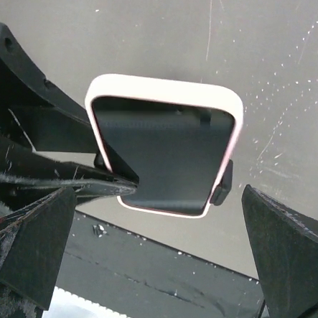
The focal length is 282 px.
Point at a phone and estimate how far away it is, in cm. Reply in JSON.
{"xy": [166, 153], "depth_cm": 17.5}
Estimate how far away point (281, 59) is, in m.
0.376
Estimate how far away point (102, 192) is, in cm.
19.4
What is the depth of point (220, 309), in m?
0.384
